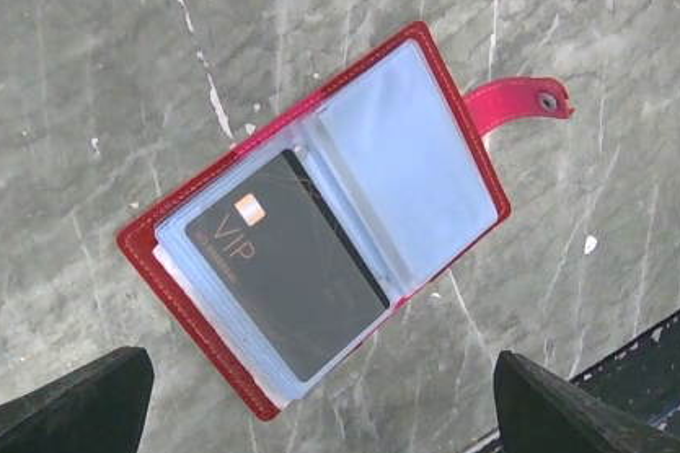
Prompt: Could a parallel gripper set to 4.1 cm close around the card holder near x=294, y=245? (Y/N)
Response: N

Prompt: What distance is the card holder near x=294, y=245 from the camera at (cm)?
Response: about 26.1 cm

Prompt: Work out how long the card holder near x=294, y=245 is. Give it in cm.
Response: about 17.9 cm

